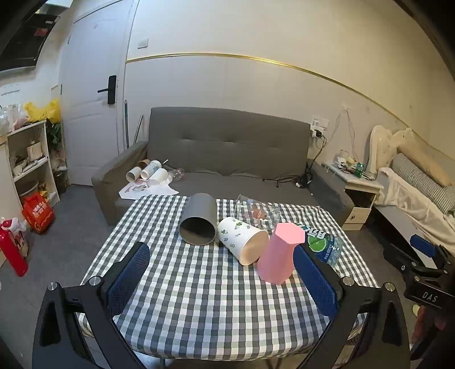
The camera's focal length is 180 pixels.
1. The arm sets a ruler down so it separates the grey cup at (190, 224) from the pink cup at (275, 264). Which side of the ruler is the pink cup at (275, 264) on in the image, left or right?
Right
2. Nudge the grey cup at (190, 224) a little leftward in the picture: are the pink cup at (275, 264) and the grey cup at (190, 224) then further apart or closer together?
Further apart
